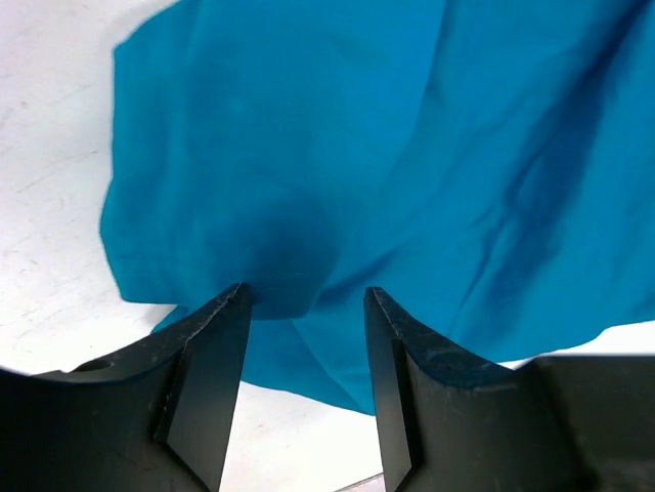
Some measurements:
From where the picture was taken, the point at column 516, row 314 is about 8 inches away.
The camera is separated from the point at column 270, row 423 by 10 inches.
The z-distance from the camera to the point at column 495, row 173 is 8 inches.
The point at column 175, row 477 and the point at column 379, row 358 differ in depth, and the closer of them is the point at column 175, row 477.
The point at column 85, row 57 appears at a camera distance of 6 inches.
